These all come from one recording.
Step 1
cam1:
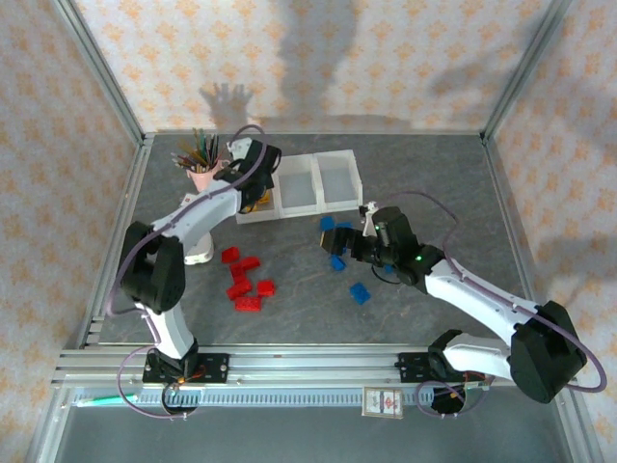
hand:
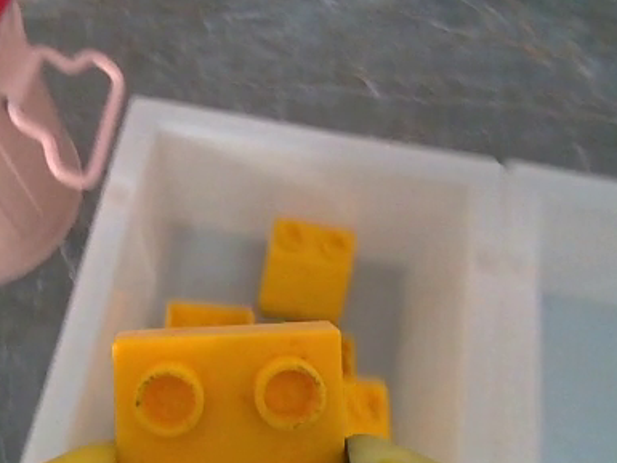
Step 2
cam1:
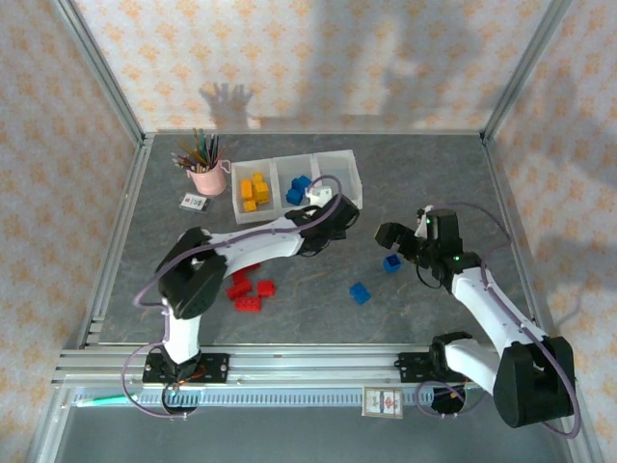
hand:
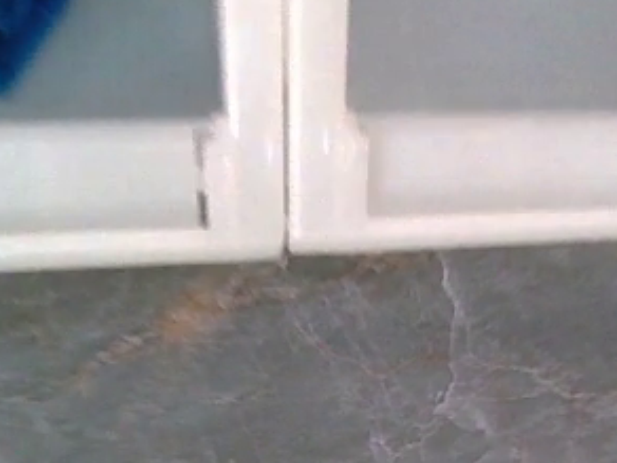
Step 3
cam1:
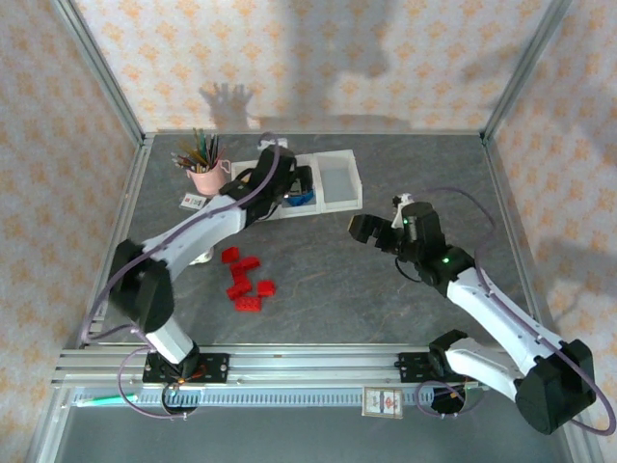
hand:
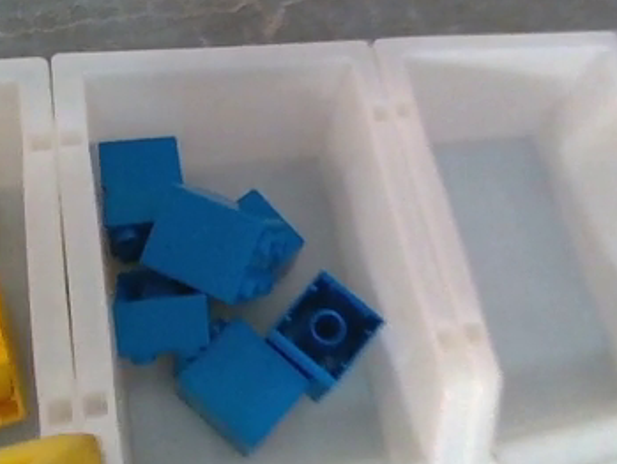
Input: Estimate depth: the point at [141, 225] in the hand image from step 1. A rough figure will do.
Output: about 201 mm
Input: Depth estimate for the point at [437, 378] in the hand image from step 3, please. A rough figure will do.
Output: about 231 mm
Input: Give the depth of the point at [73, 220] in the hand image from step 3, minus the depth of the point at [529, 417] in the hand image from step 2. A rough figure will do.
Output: 33 mm
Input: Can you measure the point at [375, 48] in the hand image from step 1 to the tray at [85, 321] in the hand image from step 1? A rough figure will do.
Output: about 211 mm
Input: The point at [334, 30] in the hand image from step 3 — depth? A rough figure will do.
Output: about 378 mm
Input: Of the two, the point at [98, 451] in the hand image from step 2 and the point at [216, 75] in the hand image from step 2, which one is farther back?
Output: the point at [216, 75] in the hand image from step 2
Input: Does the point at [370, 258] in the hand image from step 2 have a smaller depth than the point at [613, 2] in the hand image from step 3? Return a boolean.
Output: true
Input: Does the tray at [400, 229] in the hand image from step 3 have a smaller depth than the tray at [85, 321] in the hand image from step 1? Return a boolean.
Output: false
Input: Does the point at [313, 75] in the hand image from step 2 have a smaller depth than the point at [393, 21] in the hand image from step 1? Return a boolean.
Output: true
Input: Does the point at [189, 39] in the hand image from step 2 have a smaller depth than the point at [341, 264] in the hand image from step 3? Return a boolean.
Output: true
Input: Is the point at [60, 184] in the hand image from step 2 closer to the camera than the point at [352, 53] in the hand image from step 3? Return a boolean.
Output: true
